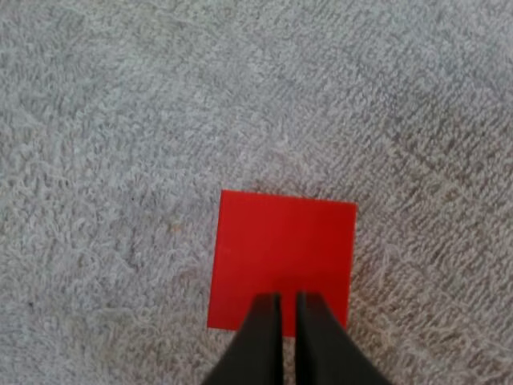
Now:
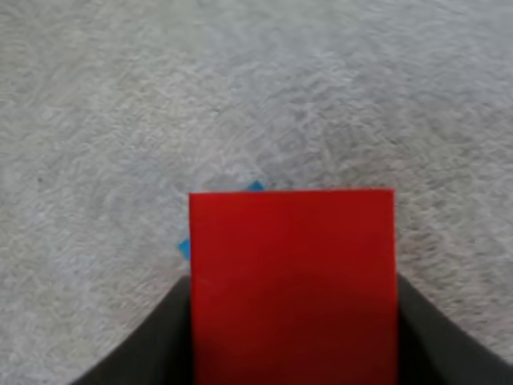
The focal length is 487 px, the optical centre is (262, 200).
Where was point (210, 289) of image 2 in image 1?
moved
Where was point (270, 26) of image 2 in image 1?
out of view
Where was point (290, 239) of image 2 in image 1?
moved
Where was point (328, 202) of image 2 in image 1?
moved
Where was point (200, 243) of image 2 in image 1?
moved
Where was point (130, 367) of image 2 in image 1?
on the gripper
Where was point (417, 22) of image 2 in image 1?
out of view
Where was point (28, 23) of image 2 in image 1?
out of view
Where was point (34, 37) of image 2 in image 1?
out of view
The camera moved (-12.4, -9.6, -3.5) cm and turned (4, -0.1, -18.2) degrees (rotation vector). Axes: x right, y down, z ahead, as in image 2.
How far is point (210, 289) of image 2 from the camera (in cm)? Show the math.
In image 1: it moved, so can't triangulate
Depth ≈ 9.7 cm
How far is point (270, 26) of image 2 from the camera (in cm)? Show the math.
In image 1: out of view, so can't triangulate
Depth ≈ 23.8 cm
